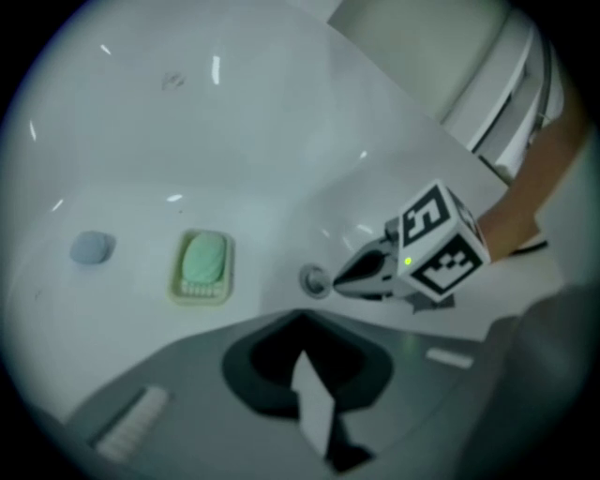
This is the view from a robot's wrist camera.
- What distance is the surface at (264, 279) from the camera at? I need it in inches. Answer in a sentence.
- From the lens, the surface at (264, 279) is about 9.6in away.
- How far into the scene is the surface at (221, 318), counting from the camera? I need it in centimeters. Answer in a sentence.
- The distance from the camera to the surface at (221, 318) is 17.2cm.
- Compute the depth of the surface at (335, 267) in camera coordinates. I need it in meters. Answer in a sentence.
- From where the picture was taken, the surface at (335, 267) is about 0.339m away.
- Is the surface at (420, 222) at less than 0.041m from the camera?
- No.
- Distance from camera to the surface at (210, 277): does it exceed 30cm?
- No.
